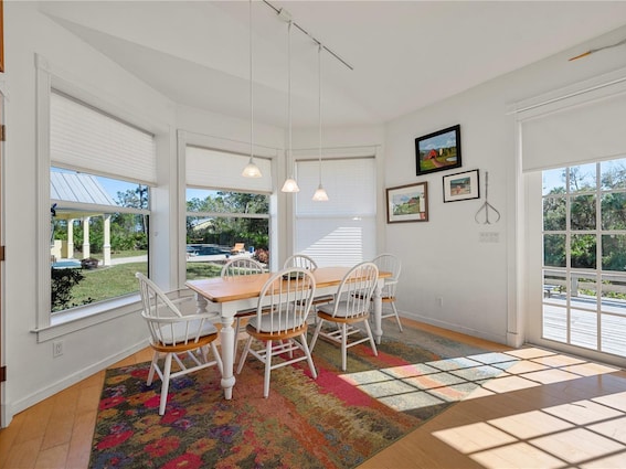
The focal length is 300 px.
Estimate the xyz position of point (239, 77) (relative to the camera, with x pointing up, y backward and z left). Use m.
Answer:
(1.53, -2.97, 0.71)

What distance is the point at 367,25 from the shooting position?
2675 mm

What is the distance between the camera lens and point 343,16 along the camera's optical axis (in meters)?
2.59

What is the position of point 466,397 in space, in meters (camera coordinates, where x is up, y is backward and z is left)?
(-1.13, -2.03, -1.07)

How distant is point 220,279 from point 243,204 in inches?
62.6

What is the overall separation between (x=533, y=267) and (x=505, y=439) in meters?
1.89

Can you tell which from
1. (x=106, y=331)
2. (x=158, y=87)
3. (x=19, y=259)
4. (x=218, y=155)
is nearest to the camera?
(x=19, y=259)

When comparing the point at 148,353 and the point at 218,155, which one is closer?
the point at 148,353

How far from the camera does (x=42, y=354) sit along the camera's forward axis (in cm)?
223

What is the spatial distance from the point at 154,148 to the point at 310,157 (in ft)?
6.33

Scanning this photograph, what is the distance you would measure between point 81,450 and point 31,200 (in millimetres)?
1653

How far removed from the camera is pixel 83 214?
9.16ft

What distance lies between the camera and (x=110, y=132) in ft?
9.68

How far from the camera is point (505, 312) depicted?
9.71ft

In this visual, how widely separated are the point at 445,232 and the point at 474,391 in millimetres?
1863

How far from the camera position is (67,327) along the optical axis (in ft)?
7.88

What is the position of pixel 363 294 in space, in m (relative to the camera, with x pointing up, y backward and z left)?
(-0.58, -2.88, -0.50)

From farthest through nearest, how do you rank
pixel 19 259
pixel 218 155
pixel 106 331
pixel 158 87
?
pixel 218 155
pixel 158 87
pixel 106 331
pixel 19 259

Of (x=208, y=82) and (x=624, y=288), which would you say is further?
(x=208, y=82)

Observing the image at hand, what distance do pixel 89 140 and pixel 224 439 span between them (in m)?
2.68

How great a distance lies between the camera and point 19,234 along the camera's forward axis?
211 cm

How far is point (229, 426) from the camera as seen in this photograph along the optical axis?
5.94ft

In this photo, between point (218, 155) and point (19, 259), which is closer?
point (19, 259)
